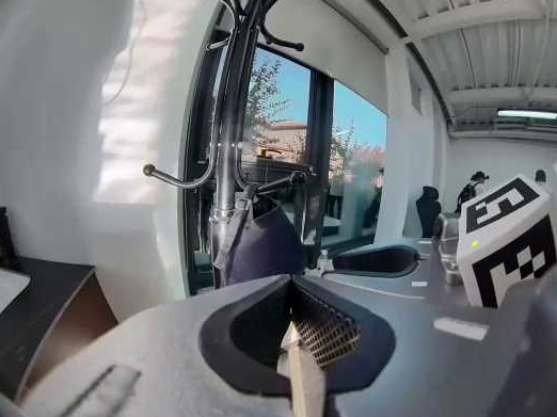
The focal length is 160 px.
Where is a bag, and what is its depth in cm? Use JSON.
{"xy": [263, 243], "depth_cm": 18.3}
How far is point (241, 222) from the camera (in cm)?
19.3
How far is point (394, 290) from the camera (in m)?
0.10
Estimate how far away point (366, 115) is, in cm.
121.4
